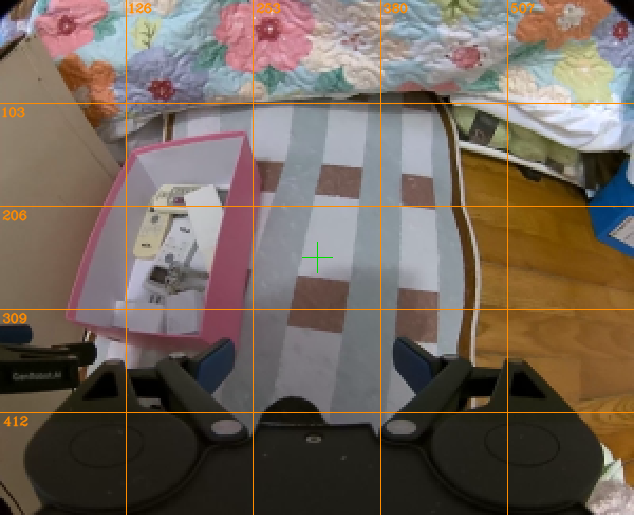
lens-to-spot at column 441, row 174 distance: 43.5cm
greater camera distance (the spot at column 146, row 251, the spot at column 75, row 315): the spot at column 146, row 251
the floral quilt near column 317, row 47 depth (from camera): 33.9cm
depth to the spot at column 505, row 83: 30.2cm
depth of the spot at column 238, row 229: 34.6cm
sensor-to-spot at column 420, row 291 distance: 35.5cm
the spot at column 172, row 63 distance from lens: 31.5cm
